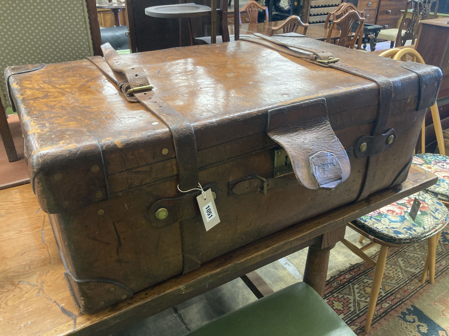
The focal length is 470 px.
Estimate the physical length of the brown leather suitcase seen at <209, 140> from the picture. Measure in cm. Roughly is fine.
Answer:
Roughly 68 cm.
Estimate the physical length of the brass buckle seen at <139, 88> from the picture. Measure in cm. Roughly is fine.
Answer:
Roughly 5 cm.
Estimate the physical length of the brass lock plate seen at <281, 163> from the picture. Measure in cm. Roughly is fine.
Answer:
Roughly 5 cm.
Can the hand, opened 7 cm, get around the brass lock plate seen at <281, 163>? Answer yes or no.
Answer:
Yes.
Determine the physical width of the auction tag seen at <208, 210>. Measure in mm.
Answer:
Roughly 27 mm.
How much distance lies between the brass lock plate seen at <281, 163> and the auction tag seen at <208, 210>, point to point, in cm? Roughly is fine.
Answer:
Roughly 17 cm.
